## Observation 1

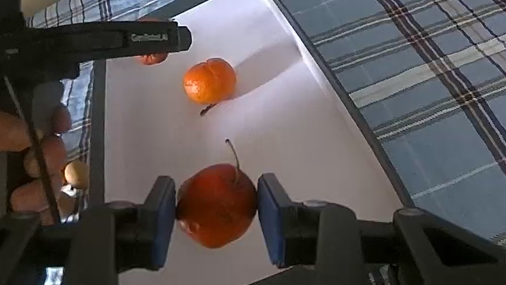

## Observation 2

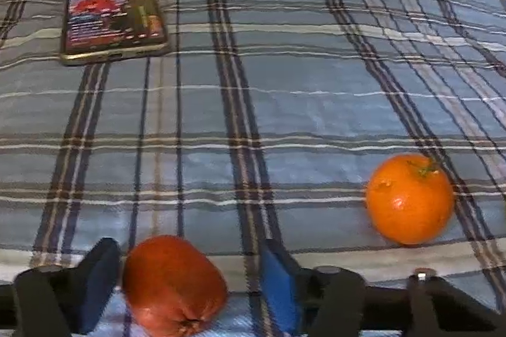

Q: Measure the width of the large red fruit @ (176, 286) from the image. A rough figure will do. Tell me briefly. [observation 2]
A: 36mm or so.
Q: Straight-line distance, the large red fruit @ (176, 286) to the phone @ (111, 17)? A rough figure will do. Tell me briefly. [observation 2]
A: Roughly 257mm.
